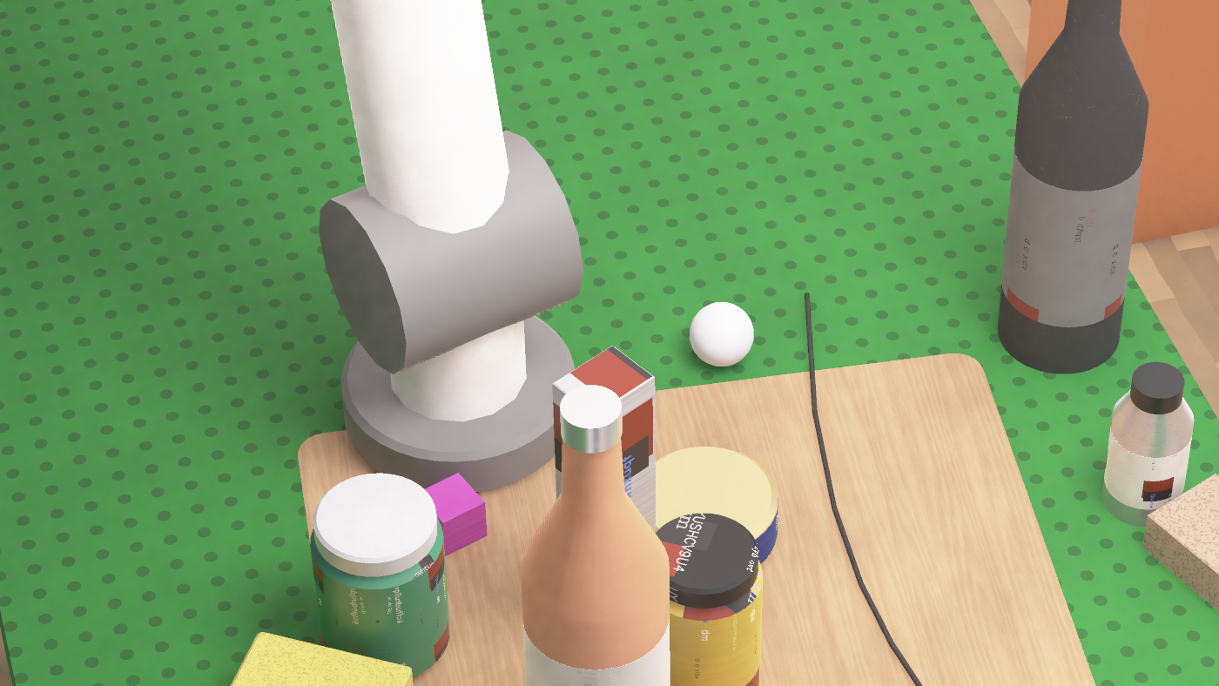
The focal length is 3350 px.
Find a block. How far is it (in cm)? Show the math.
Position in the image: (458, 513)
Edges: (449, 477), (469, 544)
Size in the image = sqrt((469 - 449)**2 + (544 - 477)**2) = 70 px
Real size ~ 4.1 cm
Depth = focal length * real size / size in the image = 3350 * 4.1 / 70 = 196.2 cm
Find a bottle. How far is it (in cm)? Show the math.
Position in the image: (1148, 444)
Edges: (1109, 438), (1190, 450)
Size in the image = sqrt((1190 - 1109)**2 + (450 - 438)**2) = 82 px
Real size ~ 4.6 cm
Depth = focal length * real size / size in the image = 3350 * 4.6 / 82 = 187.9 cm
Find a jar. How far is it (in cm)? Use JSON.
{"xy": [713, 601], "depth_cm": 178.1}
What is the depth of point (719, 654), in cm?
180.7
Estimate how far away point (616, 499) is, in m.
1.655
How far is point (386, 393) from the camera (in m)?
2.011
